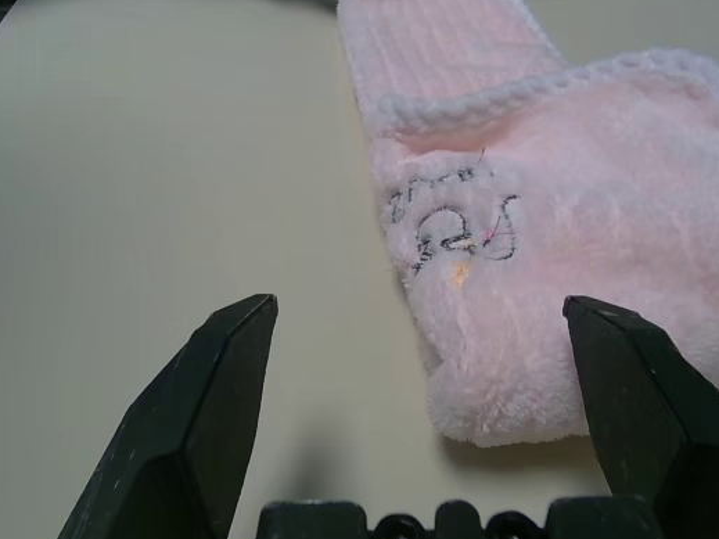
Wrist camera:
1. Camera-to-spot at [245, 97] range? (Unit: centimetres)
About 26.8 cm
2. Which lies at the greater depth: the spot at [179, 420] or the spot at [388, 281]?
The spot at [388, 281]
3. How far does the camera sit from the spot at [701, 345]? (Unit: centimetres)
About 14.8 cm
4. Kindly provide the distance between the spot at [388, 281] and the spot at [179, 420]. (Unit: centimetres)
About 11.7 cm
5. The spot at [384, 495] or the spot at [222, 105], farther from camera?
The spot at [222, 105]
6. Roughly how far is the spot at [222, 105] from the spot at [701, 345] in the actual scene? (Unit: centimetres)
About 22.0 cm
7. How far into the scene is the spot at [31, 337], counting from the camera? (Unit: centimetres)
About 16.4 cm
8. Calculate the distance from the spot at [31, 337] to the spot at [384, 495]. (Unit: centimetres)
About 11.5 cm
